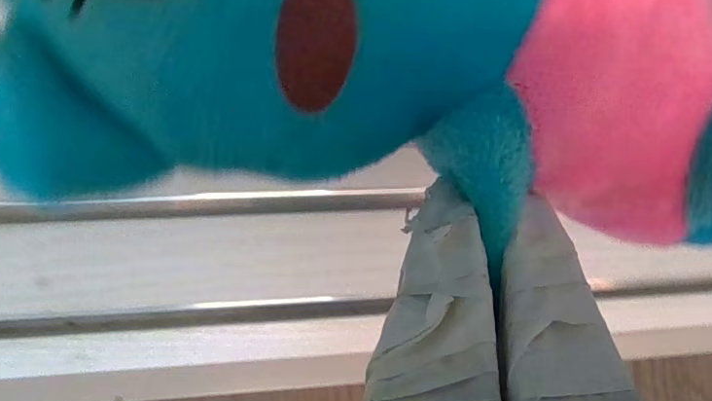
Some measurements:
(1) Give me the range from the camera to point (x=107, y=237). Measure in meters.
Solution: I'd say 0.231m.
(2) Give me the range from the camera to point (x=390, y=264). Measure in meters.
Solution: I'd say 0.240m.
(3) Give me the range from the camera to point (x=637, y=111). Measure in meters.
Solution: I'd say 0.105m.
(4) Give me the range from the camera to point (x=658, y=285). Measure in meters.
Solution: I'd say 0.250m.
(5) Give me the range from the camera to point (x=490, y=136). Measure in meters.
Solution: I'd say 0.108m.
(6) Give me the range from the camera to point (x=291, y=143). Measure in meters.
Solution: I'd say 0.117m.
